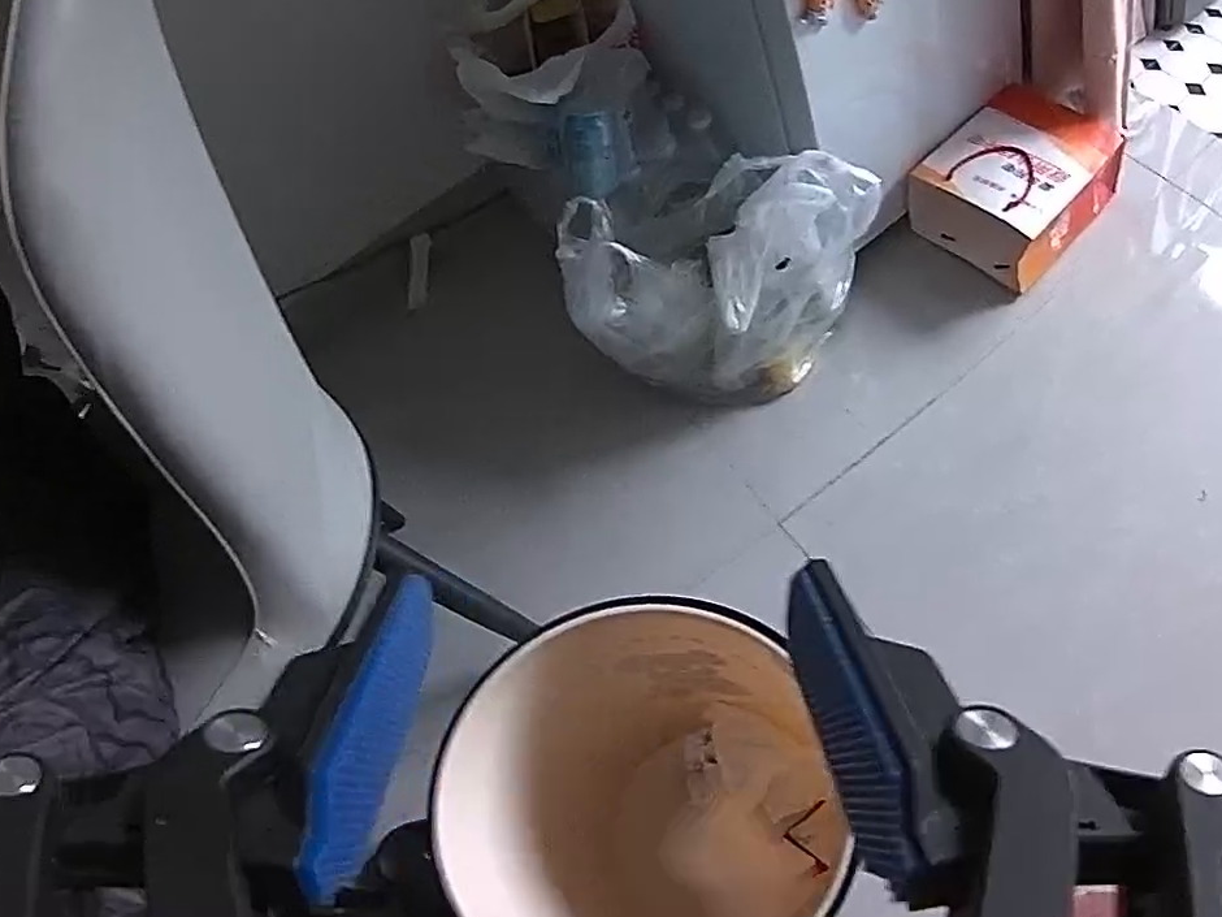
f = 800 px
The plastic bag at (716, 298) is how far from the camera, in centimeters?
84.9 cm
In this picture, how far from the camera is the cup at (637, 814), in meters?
0.557 m
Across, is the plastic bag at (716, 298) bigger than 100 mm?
yes
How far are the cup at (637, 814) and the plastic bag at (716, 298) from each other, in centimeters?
52.4 cm
